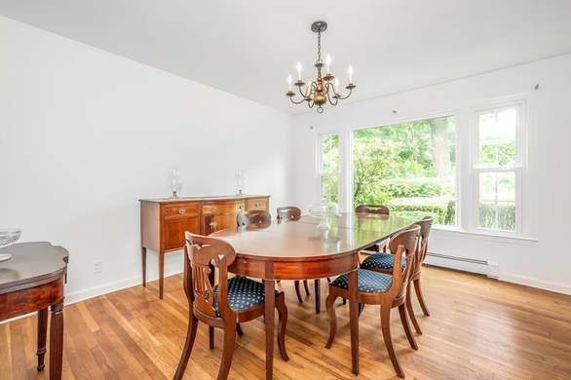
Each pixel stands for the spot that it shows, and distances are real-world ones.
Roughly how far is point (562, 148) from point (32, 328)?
5367 millimetres

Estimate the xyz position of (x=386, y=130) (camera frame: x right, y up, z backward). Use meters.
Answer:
(1.64, 0.97, -4.33)

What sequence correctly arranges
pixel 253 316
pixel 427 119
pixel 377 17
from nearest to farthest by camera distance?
pixel 253 316 < pixel 377 17 < pixel 427 119

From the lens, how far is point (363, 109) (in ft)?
14.5

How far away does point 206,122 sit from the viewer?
148 inches

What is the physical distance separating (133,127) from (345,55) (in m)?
2.50

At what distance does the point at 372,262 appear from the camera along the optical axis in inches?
89.0

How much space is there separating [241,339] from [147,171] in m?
2.18

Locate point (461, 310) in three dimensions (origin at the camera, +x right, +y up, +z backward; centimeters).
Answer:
(163, -112, -248)

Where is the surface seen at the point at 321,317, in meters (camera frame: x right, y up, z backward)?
(0.32, -1.14, -2.36)

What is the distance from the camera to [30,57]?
2.34m

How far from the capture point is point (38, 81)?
237 centimetres

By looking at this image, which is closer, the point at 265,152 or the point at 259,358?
the point at 259,358

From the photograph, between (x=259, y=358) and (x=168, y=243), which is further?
(x=168, y=243)

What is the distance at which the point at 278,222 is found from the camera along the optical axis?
2594 millimetres

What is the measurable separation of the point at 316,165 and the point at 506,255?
121 inches

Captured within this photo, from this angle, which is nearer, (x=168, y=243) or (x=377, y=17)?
(x=377, y=17)

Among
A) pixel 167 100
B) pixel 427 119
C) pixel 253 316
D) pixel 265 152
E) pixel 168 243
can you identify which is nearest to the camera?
pixel 253 316

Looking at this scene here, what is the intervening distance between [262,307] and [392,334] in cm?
119

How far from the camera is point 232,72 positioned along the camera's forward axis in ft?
10.8

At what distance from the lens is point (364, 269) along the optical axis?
220 cm

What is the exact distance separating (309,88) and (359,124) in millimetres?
2372

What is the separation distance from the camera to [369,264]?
2261 mm
